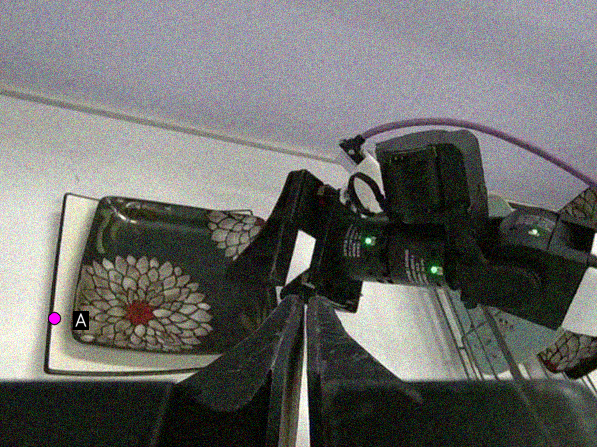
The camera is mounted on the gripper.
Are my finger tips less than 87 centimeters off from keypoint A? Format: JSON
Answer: {"value": true}
